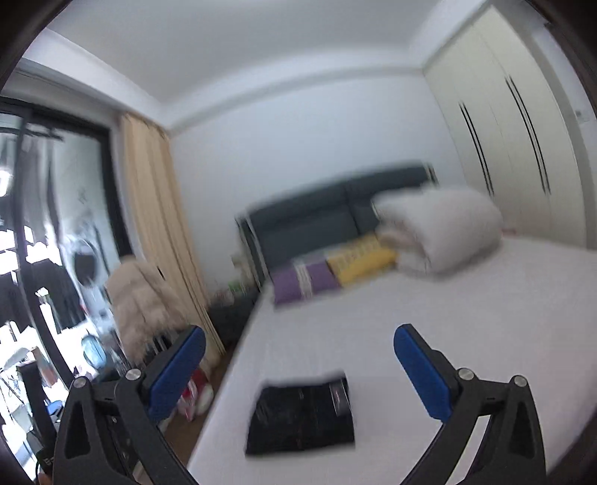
The range from the camera to the jacket at <142, 299> is 1.24 m.
In this image, the depth of the duvet at <437, 231> is roughly 0.98 m.
Between the surface at <284, 263> and the surface at <180, 281>, the object deeper in the scene is the surface at <284, 263>.
The depth of the surface at <225, 69> is 2.18 m.
